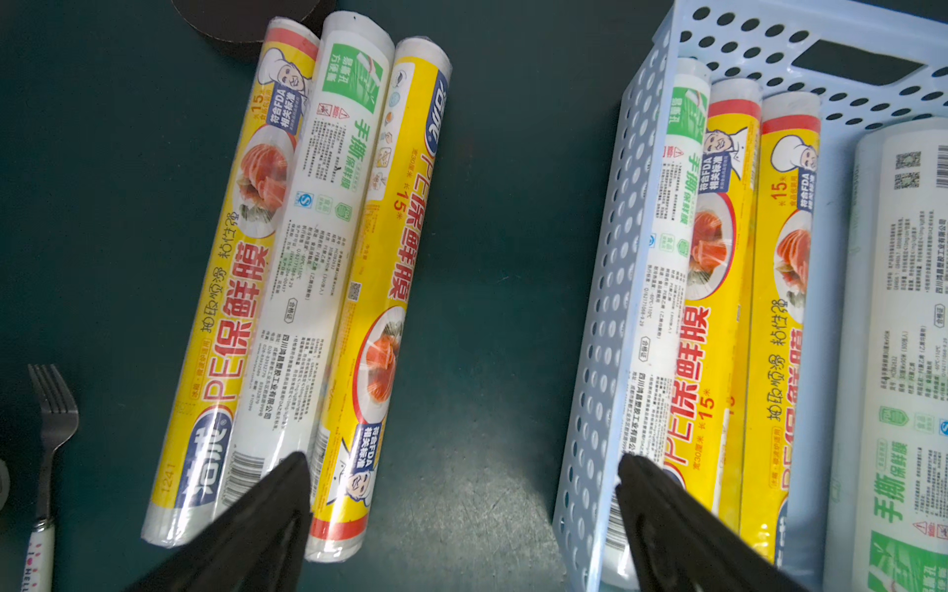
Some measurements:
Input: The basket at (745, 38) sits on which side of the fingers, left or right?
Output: Right
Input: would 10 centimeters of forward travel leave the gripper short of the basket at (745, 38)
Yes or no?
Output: Yes
